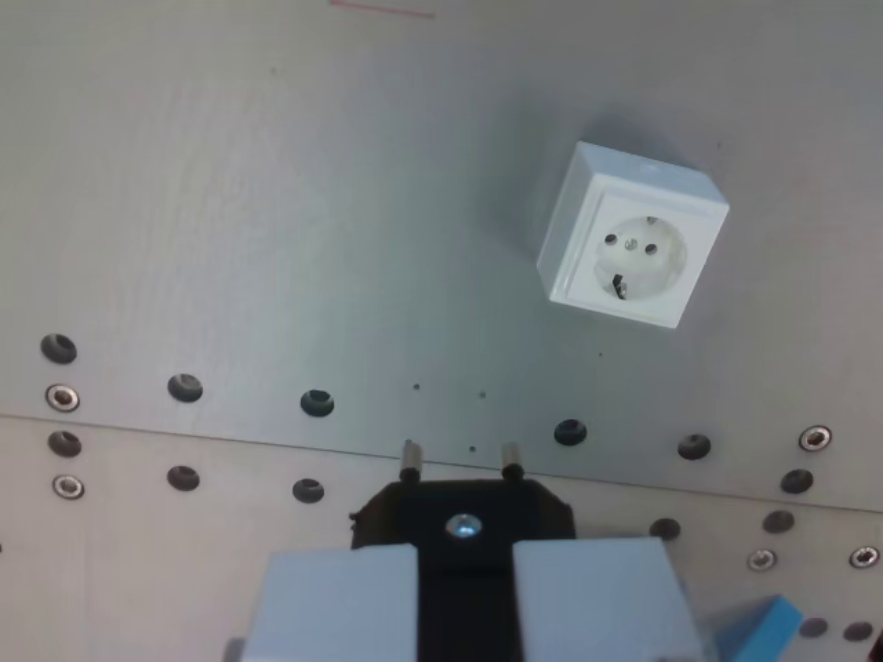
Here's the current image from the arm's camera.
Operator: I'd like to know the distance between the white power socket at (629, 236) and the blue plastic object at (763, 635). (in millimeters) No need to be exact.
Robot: 299 millimeters
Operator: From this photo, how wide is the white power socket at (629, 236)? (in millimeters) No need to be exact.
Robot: 73 millimeters
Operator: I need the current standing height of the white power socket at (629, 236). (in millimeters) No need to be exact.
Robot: 52 millimeters
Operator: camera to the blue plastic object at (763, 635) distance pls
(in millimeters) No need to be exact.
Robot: 526 millimeters
